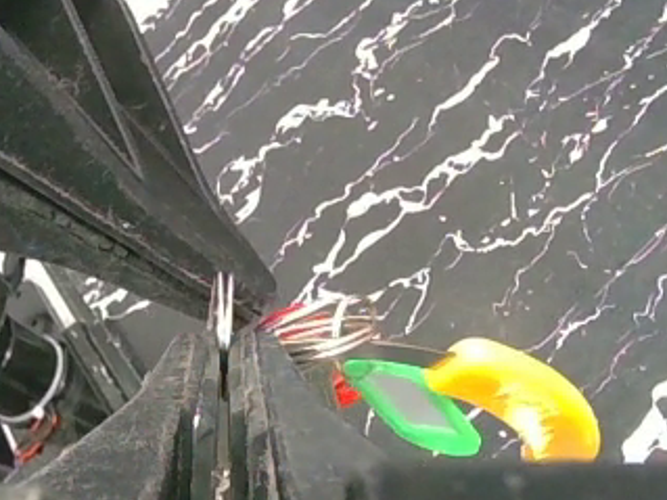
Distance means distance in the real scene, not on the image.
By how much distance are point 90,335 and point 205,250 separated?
1.477 ft

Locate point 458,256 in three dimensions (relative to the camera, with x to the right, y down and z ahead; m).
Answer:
(0.070, 0.003, 0.479)

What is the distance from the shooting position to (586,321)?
1.404 feet

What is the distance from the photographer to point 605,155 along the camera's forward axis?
0.470 m

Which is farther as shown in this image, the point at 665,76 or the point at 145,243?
the point at 665,76

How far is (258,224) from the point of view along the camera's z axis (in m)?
0.561

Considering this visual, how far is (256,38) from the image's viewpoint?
66.3 centimetres

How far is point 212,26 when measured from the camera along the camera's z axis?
0.701 meters

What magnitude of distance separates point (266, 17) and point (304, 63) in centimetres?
7.7

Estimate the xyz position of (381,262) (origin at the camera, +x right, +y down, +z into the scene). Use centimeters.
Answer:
(2.8, 0.7, 50.0)

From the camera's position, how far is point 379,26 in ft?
1.983

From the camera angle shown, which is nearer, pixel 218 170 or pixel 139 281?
pixel 139 281

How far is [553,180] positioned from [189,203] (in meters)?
0.348

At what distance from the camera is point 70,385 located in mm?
549

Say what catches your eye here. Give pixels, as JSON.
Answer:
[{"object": "green key tag", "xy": [412, 406]}, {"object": "keyring", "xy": [224, 300]}]

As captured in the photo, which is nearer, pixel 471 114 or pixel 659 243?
pixel 659 243

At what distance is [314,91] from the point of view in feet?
1.971

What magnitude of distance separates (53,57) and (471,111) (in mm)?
401
